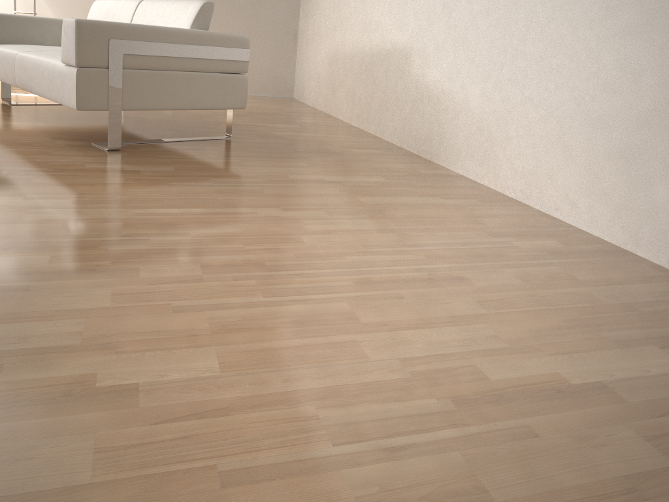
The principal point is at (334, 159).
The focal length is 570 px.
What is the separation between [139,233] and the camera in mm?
1598

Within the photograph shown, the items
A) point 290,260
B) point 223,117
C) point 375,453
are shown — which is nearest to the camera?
point 375,453

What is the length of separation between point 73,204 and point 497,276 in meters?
1.29

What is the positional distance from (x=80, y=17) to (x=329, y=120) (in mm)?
2558

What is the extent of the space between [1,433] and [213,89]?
226 centimetres

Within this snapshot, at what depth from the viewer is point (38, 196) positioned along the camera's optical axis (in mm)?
1852

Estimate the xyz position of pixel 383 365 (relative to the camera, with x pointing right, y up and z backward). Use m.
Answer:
(0.09, -0.38, -1.04)

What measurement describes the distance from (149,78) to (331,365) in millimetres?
2004

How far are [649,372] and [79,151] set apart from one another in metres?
2.31

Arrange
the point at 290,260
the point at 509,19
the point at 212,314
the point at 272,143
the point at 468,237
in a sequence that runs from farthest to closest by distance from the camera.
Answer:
the point at 272,143
the point at 509,19
the point at 468,237
the point at 290,260
the point at 212,314

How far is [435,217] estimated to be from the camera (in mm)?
2025

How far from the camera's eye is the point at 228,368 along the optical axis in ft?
3.24

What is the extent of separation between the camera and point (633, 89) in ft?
6.04

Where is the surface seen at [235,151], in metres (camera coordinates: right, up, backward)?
(-0.49, 0.04, -2.86)

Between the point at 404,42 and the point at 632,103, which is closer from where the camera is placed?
the point at 632,103

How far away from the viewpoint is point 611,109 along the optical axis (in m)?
1.92

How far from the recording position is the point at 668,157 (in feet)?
5.62

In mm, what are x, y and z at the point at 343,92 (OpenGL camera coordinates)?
(74, 521, -4453)

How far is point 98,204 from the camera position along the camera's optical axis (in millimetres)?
1827

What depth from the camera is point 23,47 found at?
3.30 m

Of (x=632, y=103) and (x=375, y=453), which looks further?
(x=632, y=103)

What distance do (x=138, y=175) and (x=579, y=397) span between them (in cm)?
175

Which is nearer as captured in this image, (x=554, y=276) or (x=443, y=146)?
(x=554, y=276)
